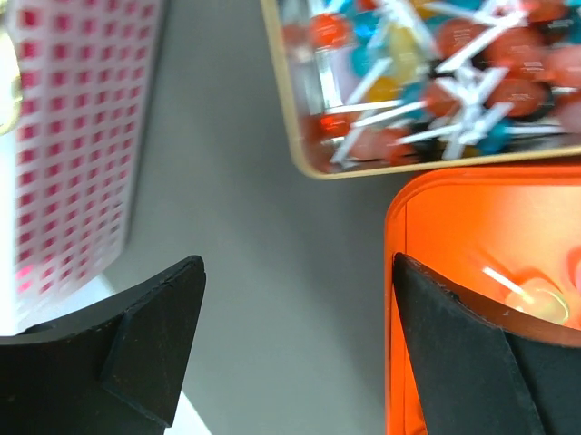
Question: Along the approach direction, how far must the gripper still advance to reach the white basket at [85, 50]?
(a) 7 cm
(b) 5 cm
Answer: a

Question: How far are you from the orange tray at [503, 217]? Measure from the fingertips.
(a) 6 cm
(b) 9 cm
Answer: b

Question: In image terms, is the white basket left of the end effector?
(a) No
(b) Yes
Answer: b

